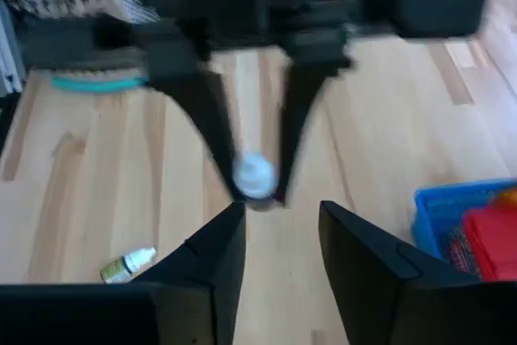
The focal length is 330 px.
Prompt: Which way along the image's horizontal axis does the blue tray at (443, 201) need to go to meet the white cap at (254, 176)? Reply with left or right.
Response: left

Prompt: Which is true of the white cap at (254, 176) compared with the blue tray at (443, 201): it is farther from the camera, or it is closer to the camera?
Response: closer

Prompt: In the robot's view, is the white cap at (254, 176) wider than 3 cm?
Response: no

